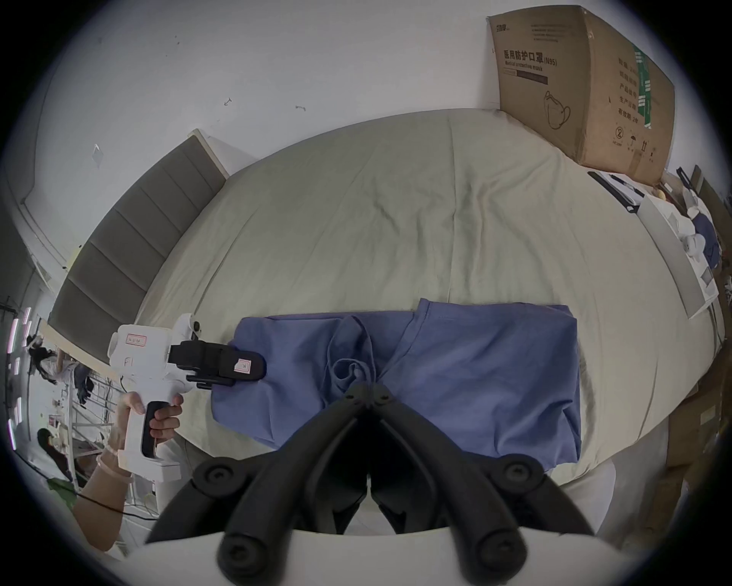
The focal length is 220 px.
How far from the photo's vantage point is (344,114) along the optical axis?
2.530 ft

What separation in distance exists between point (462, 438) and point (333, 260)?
28.2cm

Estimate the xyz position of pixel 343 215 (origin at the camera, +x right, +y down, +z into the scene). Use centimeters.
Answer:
(-4.1, -14.3, 38.1)

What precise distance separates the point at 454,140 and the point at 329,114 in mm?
656

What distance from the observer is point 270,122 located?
0.78 meters

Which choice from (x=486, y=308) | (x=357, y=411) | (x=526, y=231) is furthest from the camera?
(x=526, y=231)

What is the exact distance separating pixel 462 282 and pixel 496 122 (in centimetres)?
74.8

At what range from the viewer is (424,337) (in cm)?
20.9

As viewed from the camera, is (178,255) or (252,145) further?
(252,145)

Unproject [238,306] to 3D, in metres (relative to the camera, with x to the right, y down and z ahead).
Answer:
(-0.219, 0.022, 0.334)

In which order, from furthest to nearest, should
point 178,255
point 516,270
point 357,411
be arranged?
point 178,255
point 516,270
point 357,411

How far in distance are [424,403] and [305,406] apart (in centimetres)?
11.7

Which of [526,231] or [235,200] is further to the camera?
[235,200]

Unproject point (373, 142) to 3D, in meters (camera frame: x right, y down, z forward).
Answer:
(0.024, -0.470, 0.572)

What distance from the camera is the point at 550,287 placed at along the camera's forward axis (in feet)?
0.67

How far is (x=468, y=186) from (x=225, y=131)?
1232 millimetres

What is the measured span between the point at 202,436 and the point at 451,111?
1221 mm

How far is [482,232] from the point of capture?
274 mm

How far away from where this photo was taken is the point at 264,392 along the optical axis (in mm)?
211

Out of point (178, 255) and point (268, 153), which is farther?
point (268, 153)

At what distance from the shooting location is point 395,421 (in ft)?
0.23

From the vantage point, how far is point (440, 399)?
0.17 m

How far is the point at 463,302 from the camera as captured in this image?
230mm
